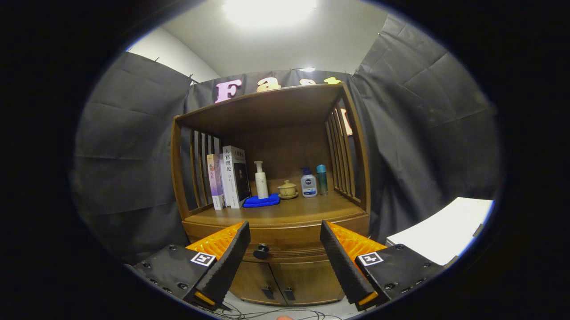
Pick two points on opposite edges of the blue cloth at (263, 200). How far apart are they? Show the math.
True span ~ 14.2 cm
Edges: (243, 203), (280, 198)
Span in the image = sqrt((280 - 243)**2 + (203 - 198)**2) = 37 px
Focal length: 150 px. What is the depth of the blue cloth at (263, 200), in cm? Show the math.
Depth = focal length * true span / span in the image = 150 * 14.2 / 37 = 57.6 cm
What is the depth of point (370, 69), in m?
1.05
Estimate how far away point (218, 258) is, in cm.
6.9
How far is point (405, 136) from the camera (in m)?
0.81
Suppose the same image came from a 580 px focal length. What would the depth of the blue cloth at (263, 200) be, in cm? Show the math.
Depth = focal length * true span / span in the image = 580 * 14.2 / 37 = 222.6 cm
